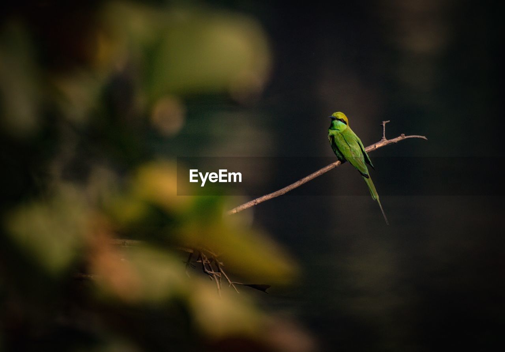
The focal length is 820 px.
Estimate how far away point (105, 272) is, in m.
0.612
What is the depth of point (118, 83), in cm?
61.5
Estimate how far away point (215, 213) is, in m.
0.616
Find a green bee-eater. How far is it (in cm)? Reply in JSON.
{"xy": [351, 151], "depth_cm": 147.1}
